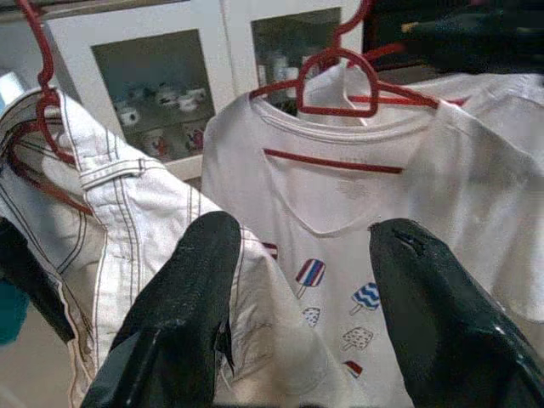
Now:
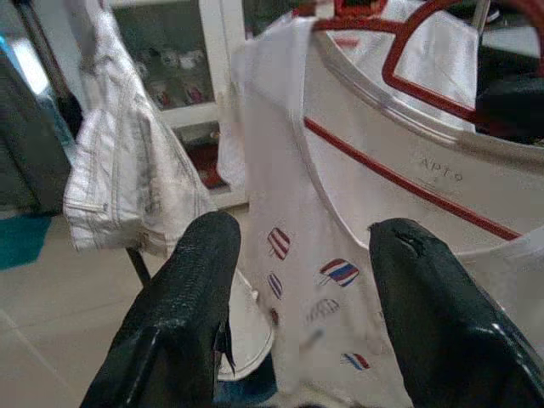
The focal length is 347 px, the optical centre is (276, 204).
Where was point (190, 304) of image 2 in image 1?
on the gripper
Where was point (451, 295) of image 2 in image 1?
on the gripper
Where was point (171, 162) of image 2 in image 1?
hidden
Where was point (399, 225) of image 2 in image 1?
on the gripper
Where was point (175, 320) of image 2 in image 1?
on the gripper
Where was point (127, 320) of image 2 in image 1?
on the gripper
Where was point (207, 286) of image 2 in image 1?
on the gripper
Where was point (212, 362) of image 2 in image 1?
on the gripper
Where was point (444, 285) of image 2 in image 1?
on the gripper
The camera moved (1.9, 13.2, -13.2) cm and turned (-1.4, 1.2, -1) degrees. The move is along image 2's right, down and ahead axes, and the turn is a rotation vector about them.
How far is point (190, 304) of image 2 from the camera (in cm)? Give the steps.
Match in image 1: it moves with the camera, so can't triangulate
Depth ≈ 6.2 cm
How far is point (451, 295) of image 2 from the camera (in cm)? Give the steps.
Match in image 1: it moves with the camera, so can't triangulate
Depth ≈ 6.4 cm
